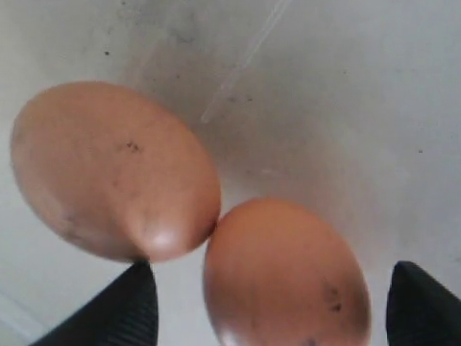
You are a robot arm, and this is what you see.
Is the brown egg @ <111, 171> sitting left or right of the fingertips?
left
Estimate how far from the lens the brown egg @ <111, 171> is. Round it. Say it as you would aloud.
four inches
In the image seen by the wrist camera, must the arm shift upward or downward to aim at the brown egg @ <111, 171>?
up
